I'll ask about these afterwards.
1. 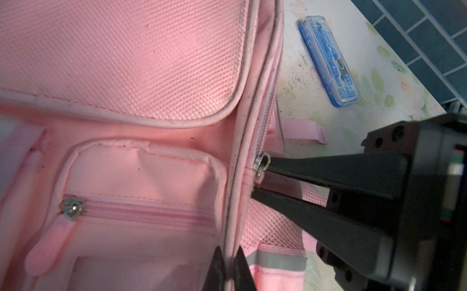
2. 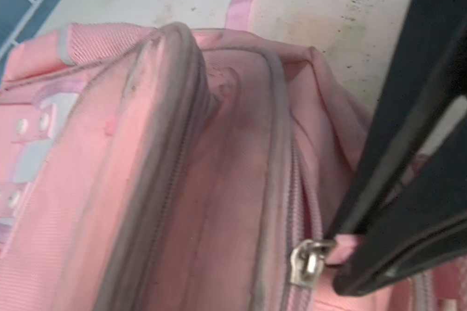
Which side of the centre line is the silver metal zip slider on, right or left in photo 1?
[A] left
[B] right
A
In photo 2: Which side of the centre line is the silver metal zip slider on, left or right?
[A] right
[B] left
A
